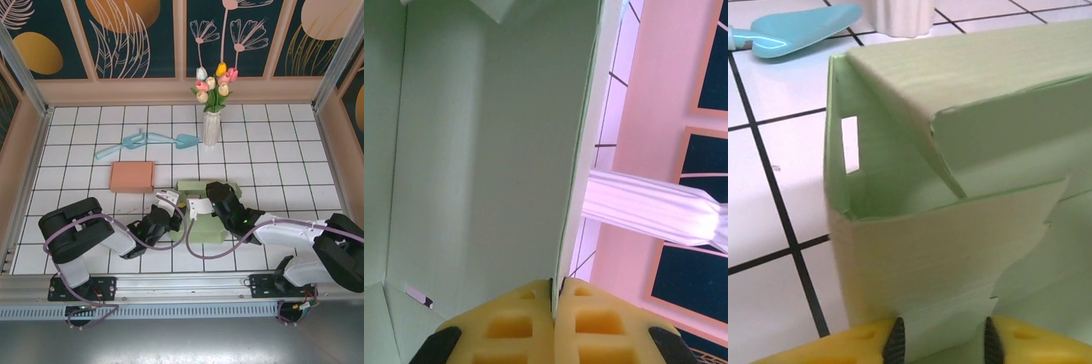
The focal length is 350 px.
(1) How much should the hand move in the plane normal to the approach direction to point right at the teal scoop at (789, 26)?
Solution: left: 12.5 cm, up: 7.6 cm
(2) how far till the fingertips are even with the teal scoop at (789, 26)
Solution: 25.0 cm
